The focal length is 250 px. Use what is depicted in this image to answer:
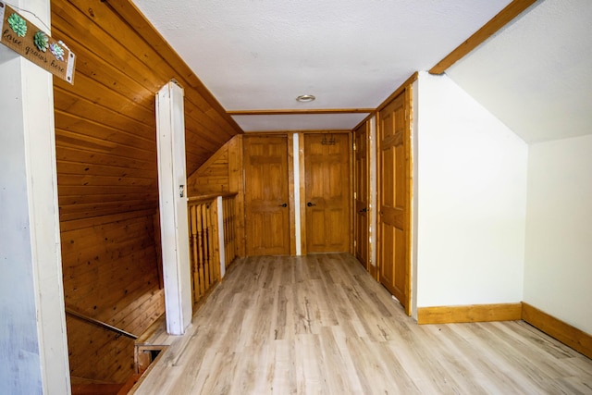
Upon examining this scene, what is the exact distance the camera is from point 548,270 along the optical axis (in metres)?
1.91

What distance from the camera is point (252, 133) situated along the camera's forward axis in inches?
159

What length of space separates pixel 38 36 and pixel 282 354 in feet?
6.53

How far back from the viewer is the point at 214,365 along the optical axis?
64.3 inches

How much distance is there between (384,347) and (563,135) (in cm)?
197

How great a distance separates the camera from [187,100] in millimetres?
2270

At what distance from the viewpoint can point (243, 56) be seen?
1706 mm

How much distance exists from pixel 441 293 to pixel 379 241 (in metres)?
0.88

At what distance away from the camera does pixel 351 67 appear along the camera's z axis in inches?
74.4

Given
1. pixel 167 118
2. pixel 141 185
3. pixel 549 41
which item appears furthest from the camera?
pixel 141 185

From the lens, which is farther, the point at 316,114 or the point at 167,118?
the point at 316,114

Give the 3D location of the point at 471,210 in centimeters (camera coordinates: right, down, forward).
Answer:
(144, 11, 206)

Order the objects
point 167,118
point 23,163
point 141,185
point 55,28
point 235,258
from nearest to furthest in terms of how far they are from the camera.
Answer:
point 23,163 → point 55,28 → point 167,118 → point 141,185 → point 235,258

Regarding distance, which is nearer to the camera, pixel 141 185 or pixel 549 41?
pixel 549 41

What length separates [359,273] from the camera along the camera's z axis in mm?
3301

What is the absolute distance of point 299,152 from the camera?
4117 millimetres

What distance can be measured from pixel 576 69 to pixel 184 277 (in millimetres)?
2863

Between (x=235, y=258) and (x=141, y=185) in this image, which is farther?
(x=235, y=258)

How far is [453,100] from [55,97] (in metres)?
2.63

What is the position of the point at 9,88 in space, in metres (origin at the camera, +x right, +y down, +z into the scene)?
(-0.90, -0.34, 0.79)

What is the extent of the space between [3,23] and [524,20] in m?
2.17

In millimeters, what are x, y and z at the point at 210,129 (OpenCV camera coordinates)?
(-1068, -843, 3129)

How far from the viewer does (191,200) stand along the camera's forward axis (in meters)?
2.32
